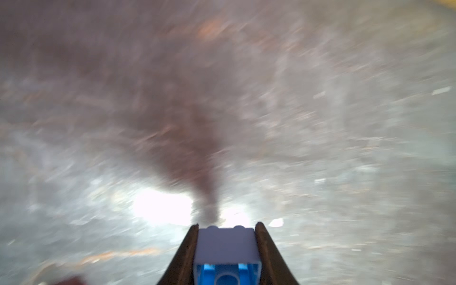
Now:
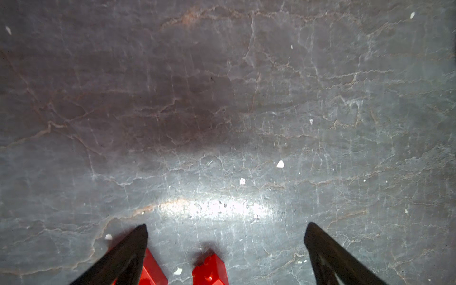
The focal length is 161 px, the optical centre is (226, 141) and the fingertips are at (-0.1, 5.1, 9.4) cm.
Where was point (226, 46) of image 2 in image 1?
[245, 77]
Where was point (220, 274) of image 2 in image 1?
out of view
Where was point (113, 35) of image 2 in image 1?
[101, 27]
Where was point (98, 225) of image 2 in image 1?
[28, 271]
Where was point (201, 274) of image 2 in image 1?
out of view
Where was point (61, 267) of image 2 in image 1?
out of view
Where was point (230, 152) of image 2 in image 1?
[223, 201]
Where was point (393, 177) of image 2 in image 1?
[384, 250]
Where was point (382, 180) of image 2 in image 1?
[373, 252]
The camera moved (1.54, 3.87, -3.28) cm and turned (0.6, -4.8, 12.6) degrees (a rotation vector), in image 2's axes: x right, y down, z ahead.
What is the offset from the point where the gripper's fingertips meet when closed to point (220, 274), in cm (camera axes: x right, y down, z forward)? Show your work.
Same point in image 1: out of view, so can't triangulate
Depth ≈ 15.9 cm
Right of the camera ≈ -0.6 cm
Down from the camera ≈ 12.3 cm
From the fingertips = (right, down, depth) - fingertips = (-0.6, 12.3, 15.9) - (-0.1, 5.1, 9.4) = (-0.5, 7.2, 6.5) cm
Would closing now pinch that exact spot? no
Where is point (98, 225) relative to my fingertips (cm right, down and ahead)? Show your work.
Same point in image 1: (28, 271)
Lens distortion: small
With the camera's turn undone = (28, 271) rotated by (-0.6, 4.8, -12.6) degrees = (87, 298)
Parallax in y = 298 - 225 = 73 px
Pixels from centre = 298 - 141 = 157 px
Depth = (focal length · move down - pixels from centre · move ahead) / parallax = (161 · 3.87 - 157 · (-3.28)) / 73 = (623.07 - (-514.96)) / 73 = 1138.03 / 73 = 15.6 cm
Right of the camera ≈ -12.4 cm
Down from the camera ≈ 7.7 cm
From the fingertips = (right, down, depth) - fingertips = (-12.4, 7.7, 15.6) - (-0.1, 5.1, 9.4) = (-12.3, 2.6, 6.2) cm
Would closing now pinch that exact spot? no
